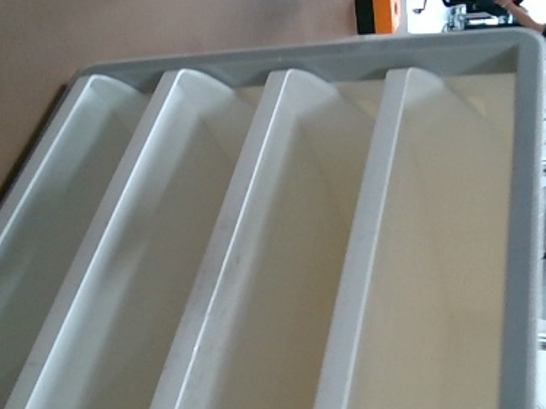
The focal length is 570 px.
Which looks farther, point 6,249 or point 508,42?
point 6,249

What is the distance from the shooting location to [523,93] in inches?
9.85

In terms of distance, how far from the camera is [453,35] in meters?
0.28

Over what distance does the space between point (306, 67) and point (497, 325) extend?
178 millimetres

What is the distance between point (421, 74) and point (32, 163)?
22.1 cm

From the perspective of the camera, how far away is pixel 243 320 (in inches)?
9.82

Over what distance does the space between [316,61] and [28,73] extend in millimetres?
174

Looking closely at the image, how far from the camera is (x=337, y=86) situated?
1.039ft

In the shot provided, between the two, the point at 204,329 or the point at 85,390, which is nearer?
the point at 204,329

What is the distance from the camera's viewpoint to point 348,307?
0.707 feet

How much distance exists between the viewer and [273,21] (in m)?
0.67

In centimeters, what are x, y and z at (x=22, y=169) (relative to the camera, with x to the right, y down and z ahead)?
(-14.7, -2.0, 34.2)

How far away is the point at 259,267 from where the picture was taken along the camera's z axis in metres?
0.26

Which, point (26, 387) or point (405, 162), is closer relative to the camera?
point (26, 387)

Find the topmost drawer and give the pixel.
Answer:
(450, 300)

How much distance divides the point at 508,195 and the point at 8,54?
11.15 inches

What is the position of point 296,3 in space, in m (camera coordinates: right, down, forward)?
(0.031, -0.261, 0.738)

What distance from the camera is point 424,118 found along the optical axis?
0.29 meters
